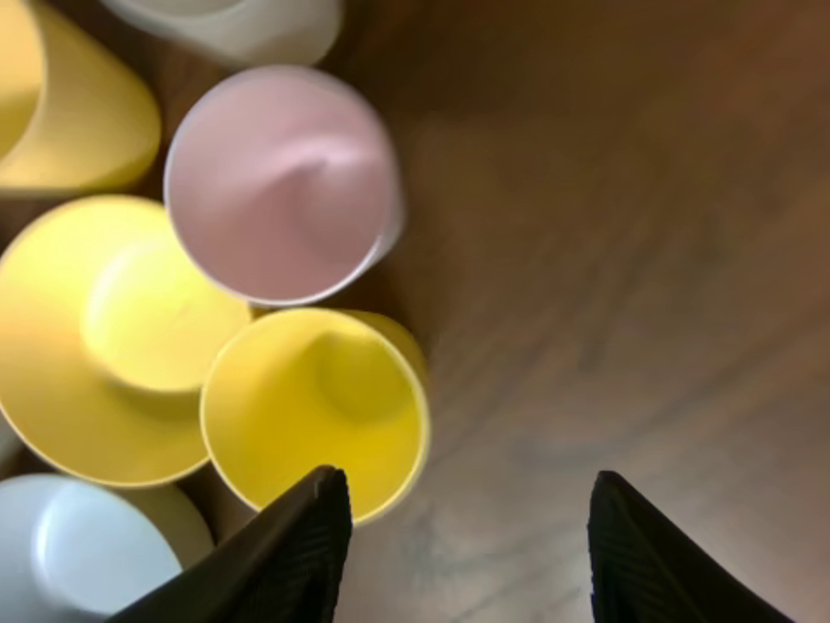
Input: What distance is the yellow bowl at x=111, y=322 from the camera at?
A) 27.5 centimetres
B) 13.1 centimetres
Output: A) 27.5 centimetres
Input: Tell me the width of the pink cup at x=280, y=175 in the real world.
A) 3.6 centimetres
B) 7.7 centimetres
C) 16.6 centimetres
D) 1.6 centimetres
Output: B) 7.7 centimetres
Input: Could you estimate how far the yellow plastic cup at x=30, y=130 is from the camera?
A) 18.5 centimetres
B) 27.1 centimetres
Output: A) 18.5 centimetres
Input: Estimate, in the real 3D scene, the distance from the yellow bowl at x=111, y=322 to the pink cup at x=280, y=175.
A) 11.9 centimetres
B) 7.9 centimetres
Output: A) 11.9 centimetres
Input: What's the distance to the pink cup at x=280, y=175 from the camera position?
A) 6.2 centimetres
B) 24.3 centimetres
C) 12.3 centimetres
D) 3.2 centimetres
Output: B) 24.3 centimetres
